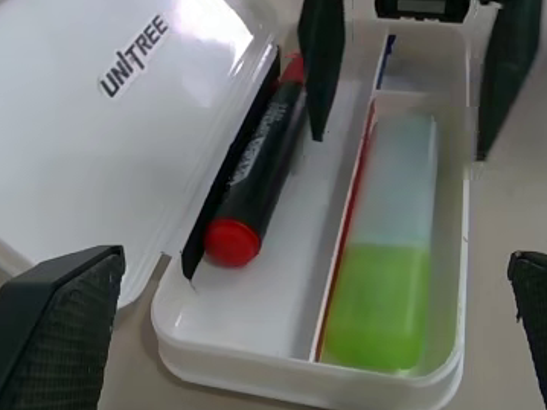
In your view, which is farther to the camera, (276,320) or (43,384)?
(276,320)

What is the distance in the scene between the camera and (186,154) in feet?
0.720

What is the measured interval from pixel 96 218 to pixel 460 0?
0.155m

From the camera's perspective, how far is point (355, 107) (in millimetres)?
263

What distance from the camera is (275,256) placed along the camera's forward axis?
8.24 inches

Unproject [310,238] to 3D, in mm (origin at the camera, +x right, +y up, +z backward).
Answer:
(13, -12, -214)

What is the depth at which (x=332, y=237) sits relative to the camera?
21.3 cm

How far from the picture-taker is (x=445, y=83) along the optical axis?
256 millimetres

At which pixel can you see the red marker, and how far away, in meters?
(253,186), 0.211 meters

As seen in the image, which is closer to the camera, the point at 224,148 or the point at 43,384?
the point at 43,384

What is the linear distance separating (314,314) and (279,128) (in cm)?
8.0

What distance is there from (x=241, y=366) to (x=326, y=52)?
12.2 centimetres

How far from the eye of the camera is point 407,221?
0.192 m

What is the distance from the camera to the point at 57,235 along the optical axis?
0.171 m

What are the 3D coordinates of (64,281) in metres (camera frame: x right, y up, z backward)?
(-0.028, -0.010, -0.080)

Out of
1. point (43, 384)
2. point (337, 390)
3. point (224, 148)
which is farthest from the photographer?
point (224, 148)

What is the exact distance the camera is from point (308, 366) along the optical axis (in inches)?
6.29

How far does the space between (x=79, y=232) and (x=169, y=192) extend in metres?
0.039
